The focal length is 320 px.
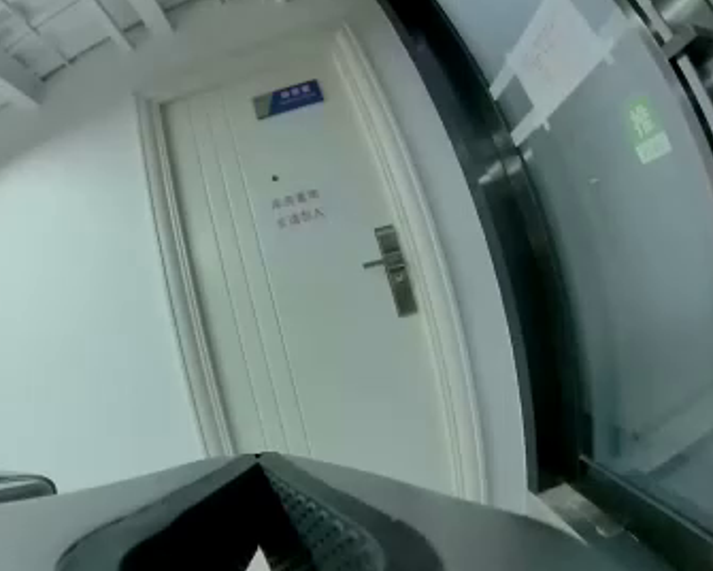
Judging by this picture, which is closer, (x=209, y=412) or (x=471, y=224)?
(x=209, y=412)

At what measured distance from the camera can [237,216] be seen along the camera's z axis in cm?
117.3

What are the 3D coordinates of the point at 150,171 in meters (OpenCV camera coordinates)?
(-0.816, -0.489, 1.098)

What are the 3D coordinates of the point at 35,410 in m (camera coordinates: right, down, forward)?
(-1.463, 0.600, 0.953)

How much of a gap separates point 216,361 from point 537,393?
1190mm

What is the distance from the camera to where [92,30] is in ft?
3.422

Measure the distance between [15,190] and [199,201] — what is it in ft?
3.604

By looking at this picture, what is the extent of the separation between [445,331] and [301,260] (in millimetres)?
578

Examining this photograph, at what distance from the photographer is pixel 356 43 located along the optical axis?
4.036 feet

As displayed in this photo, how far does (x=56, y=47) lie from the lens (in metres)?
0.994

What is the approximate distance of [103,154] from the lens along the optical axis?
1.094 m

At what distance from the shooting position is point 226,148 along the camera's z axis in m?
1.190

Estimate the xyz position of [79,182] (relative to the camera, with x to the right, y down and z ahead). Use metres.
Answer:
(-1.212, -0.502, 1.071)

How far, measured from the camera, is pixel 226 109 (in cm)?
120.2

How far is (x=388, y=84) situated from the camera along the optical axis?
124.1cm

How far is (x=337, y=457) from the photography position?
3.742 ft

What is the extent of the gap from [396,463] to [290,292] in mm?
764

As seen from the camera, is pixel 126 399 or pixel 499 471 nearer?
pixel 126 399

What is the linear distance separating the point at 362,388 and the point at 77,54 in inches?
87.76

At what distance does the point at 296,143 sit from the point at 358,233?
0.435 metres
